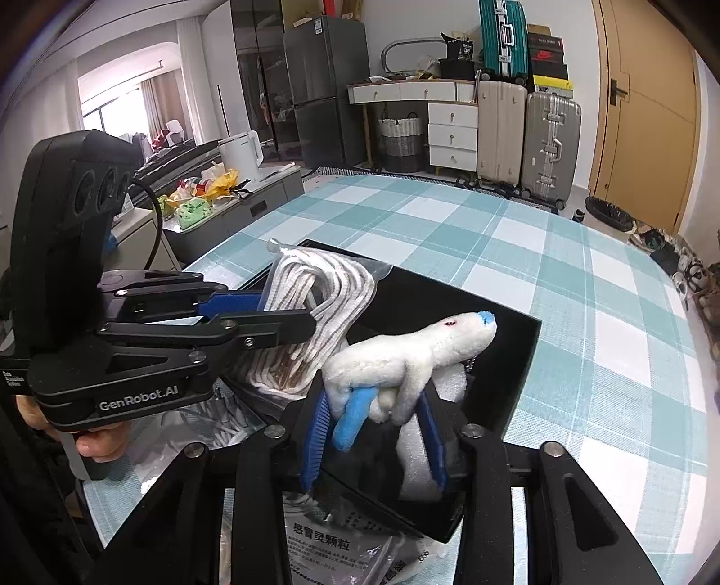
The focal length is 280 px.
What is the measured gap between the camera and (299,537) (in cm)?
10.9

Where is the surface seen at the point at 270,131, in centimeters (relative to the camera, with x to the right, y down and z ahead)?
(-115.4, -204.1, 248.3)

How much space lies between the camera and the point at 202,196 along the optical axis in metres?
0.742

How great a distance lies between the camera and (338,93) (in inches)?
63.95

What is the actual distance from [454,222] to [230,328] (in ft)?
1.090

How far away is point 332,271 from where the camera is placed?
0.129 metres

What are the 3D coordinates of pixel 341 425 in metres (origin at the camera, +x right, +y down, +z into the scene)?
(-0.012, 0.044, 0.102)

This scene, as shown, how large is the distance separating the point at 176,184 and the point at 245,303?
68.84 inches

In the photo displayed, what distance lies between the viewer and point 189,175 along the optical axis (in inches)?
51.27

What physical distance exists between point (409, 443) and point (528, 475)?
0.057m

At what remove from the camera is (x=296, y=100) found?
1.882 meters

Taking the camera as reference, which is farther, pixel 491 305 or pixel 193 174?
pixel 193 174

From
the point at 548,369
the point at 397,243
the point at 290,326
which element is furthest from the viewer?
the point at 397,243

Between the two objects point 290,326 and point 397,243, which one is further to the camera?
point 397,243

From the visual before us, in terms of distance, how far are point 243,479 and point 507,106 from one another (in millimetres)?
1842

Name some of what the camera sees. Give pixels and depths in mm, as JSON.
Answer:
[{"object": "bag", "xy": [315, 288], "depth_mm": 135}, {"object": "printed medicine packet", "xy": [324, 545], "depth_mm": 104}]

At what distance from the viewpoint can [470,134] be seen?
1415 millimetres

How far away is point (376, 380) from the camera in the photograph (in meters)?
0.108
